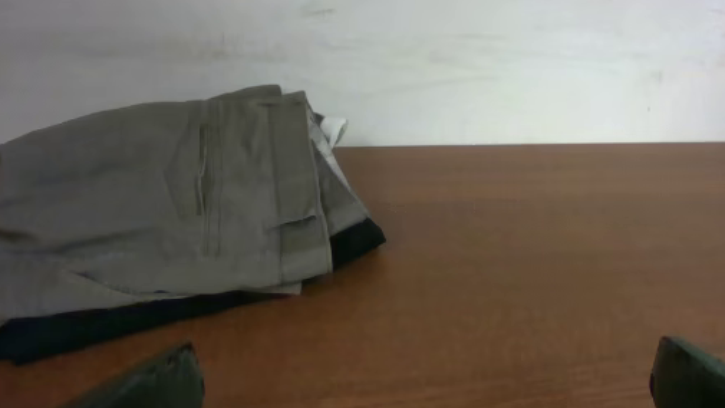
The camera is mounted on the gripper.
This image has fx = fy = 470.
(1) how far is the hand from the grey shorts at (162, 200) at the finger tips
Solution: The gap is 13.7 inches.
